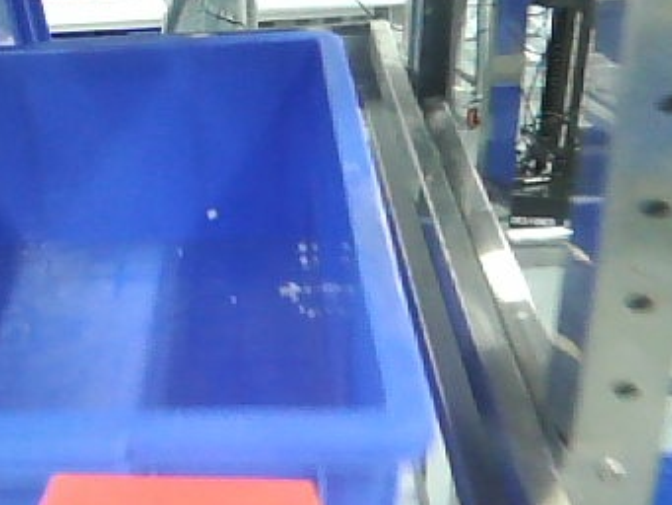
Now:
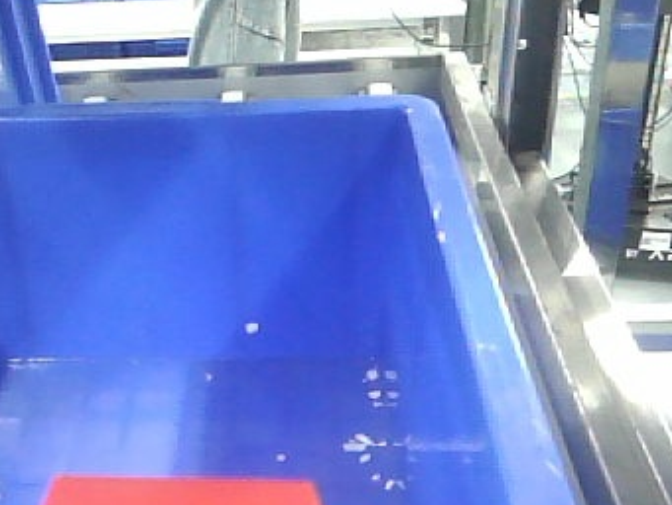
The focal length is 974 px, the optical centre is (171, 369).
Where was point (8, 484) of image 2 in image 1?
[33, 321]
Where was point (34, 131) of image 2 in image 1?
[46, 61]
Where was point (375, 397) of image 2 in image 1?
[304, 261]
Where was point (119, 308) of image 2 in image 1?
[111, 201]
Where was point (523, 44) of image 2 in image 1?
[428, 10]
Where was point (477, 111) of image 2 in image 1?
[394, 64]
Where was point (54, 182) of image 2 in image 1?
[62, 101]
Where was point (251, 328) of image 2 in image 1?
[211, 214]
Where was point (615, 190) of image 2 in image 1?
[506, 129]
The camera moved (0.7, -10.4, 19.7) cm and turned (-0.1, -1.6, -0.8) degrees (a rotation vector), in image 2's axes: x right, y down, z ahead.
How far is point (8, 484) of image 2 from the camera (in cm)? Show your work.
Same point in image 1: (33, 321)
Lens distortion: small
Without the rotation = (33, 321) rotated by (0.1, 1.6, 0.8) degrees = (61, 318)
Disparity in y = 318 - 484 = -166 px
Pixels from centre = 318 - 369 = -51 px
Depth = (focal length * move down - pixels from centre * move ahead) / disparity = (974 * (-10.4) - (-51) * 19.7) / (-166) = (-10129.6 - (-1004.7)) / (-166) = -9124.9 / (-166) = 55.0 cm
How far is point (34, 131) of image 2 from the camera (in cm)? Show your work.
Same point in image 1: (46, 61)
Lens distortion: small
Without the rotation = (46, 61) rotated by (0.1, 1.6, 0.8) degrees = (78, 59)
Disparity in y = 59 - 131 = -72 px
Pixels from centre = 59 - 369 = -310 px
Depth = (focal length * move down - pixels from centre * move ahead) / disparity = (974 * (-10.4) - (-310) * 19.7) / (-72) = (-10129.6 - (-6107)) / (-72) = -4022.6 / (-72) = 55.9 cm
